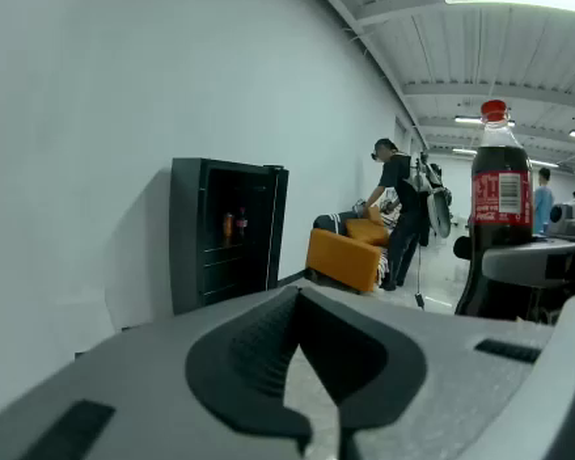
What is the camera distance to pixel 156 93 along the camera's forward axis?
71.8 centimetres

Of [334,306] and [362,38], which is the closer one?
[334,306]

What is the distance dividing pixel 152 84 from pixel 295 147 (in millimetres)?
1067

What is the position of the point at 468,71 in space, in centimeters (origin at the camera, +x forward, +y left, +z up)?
(160.2, -261.4, 216.4)

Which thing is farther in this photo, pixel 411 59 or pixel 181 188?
pixel 411 59

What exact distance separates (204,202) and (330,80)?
1.728m

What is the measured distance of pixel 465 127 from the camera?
121.66 inches

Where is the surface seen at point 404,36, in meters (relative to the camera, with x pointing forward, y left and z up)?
(1.437, -1.402, 2.276)

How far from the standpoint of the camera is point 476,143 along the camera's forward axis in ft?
10.904

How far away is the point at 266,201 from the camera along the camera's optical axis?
0.936 meters

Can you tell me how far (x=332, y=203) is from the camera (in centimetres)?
206.5

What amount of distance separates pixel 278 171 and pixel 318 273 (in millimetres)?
1329

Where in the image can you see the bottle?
(499,189)

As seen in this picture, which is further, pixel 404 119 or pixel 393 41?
pixel 404 119

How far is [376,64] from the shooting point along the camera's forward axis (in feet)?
6.769

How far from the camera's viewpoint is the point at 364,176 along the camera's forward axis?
2510 mm

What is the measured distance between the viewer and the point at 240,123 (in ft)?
3.563

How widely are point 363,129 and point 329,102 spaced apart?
2.720 feet
